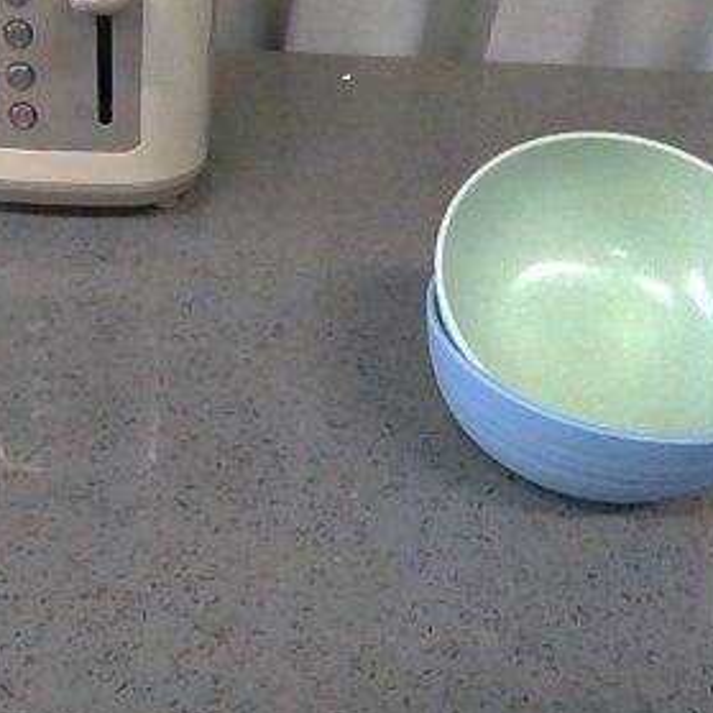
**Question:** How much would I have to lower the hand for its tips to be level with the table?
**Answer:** 18.7 centimetres

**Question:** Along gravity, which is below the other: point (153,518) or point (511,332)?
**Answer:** point (153,518)

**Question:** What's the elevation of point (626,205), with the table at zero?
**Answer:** 7.5 centimetres

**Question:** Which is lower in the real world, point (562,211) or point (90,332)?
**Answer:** point (90,332)

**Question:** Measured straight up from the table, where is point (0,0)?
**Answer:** 12.1 centimetres

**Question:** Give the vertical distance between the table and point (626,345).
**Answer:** 2.4 centimetres

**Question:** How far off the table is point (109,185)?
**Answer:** 2.8 centimetres

